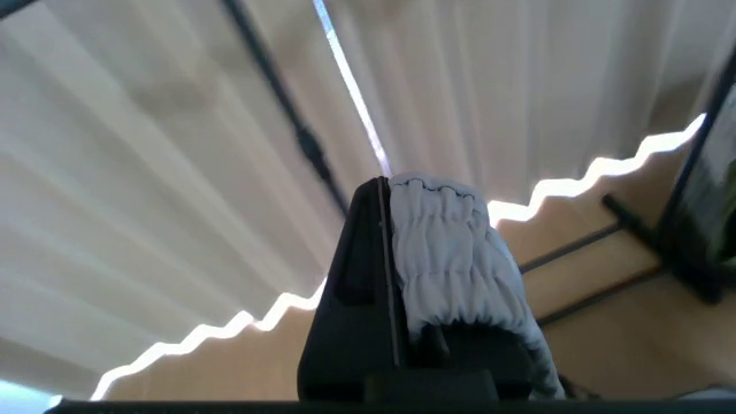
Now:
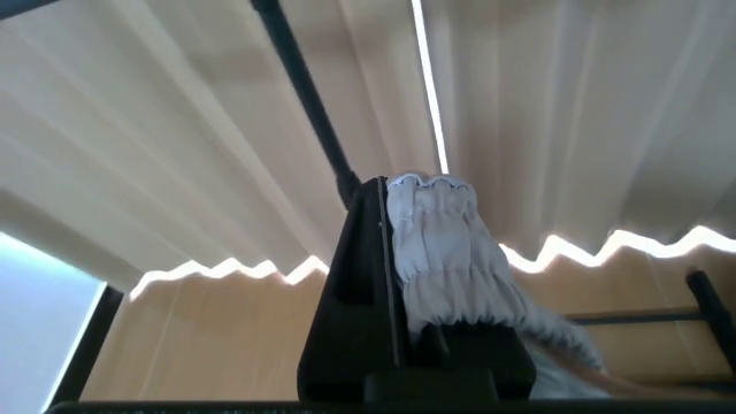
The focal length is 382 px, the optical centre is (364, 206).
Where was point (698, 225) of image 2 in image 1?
[596, 157]
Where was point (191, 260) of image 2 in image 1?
[156, 342]
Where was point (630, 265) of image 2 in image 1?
[557, 209]
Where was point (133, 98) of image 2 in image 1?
[74, 160]
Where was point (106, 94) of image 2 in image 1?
[44, 162]
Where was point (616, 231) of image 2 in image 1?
[539, 183]
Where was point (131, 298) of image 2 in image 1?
hidden
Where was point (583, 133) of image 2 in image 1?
[481, 97]
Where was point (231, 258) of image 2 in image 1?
[201, 324]
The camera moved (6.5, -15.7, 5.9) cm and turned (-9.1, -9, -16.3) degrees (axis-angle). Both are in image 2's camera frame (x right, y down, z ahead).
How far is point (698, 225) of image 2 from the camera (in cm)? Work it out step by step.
Match in image 1: (596, 157)
Lens distortion: small
With the camera's turn undone = (596, 157) rotated by (9.1, 9, 16.3) degrees = (708, 172)
Shift in y = 172 - 225 = -53 px
Pixels from centre = 172 - 206 = -34 px
Depth = (focal length * move down - pixels from centre * move ahead) / shift = (382 * (-15.7) - (-34) * 5.9) / (-53) = (-5997.4 - (-200.6)) / (-53) = -5796.8 / (-53) = 109.4 cm
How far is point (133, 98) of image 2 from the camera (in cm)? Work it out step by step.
Match in image 1: (74, 160)
Lens distortion: small
With the camera's turn undone = (74, 160) rotated by (9.1, 9, 16.3) degrees = (179, 36)
Shift in y = 36 - 98 = -62 px
Pixels from centre = 36 - 206 = -170 px
Depth = (focal length * move down - pixels from centre * move ahead) / shift = (382 * (-15.7) - (-170) * 5.9) / (-62) = (-5997.4 - (-1003)) / (-62) = -4994.4 / (-62) = 80.6 cm
